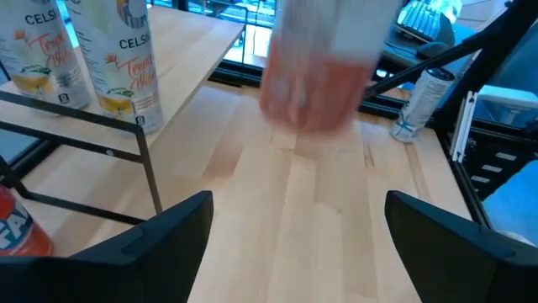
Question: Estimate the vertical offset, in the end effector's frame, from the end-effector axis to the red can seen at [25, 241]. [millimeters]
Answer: 121 mm down

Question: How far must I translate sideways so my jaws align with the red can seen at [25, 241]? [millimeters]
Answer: 261 mm left

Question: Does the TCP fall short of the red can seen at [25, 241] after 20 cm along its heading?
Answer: no

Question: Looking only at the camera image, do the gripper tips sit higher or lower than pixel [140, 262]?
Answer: higher

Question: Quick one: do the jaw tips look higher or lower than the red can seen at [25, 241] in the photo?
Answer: higher

